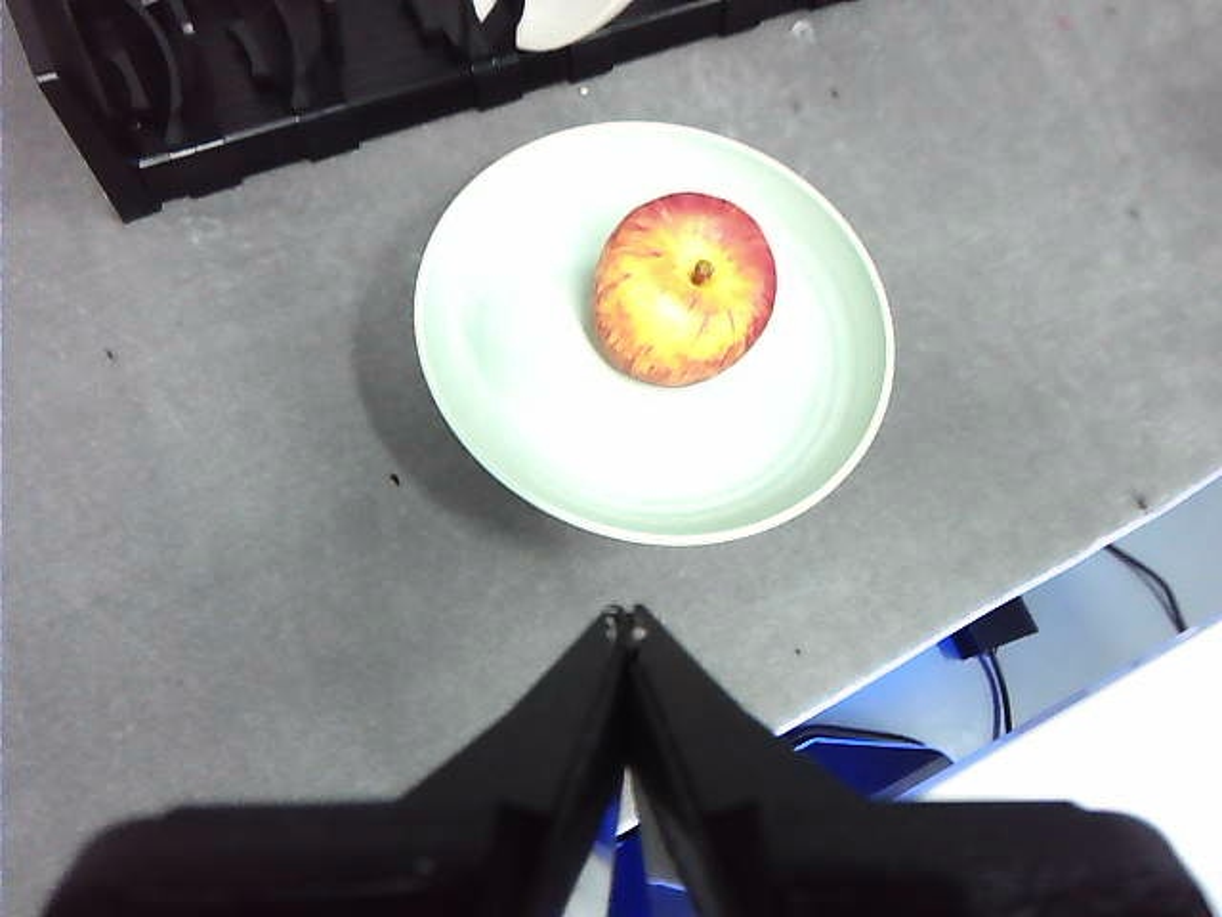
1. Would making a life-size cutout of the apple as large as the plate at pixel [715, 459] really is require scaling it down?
no
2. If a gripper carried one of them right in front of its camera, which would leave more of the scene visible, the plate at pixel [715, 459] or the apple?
the apple
